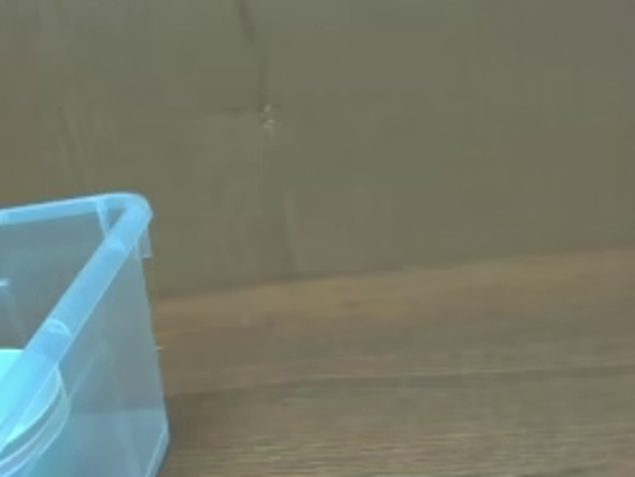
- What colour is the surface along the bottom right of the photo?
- Brown
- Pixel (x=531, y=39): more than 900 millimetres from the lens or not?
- No.
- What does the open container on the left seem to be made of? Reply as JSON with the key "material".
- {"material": "plastic"}
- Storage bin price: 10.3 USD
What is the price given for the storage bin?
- The storage bin's price is given as 10.3 USD.
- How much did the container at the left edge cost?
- I can't tell what the container cost from the photo.
